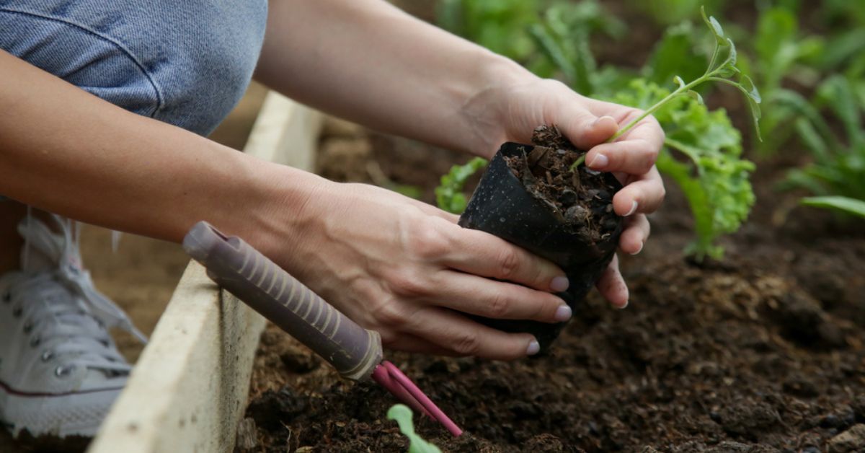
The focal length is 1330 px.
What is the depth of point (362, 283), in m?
0.739
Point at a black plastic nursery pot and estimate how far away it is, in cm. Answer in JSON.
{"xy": [537, 236], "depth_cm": 73.4}
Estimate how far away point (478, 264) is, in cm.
73.6
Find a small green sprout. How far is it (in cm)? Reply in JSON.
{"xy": [711, 73], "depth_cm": 72.6}
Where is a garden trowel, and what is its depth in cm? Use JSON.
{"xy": [303, 314], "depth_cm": 69.7}
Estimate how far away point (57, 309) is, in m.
0.897
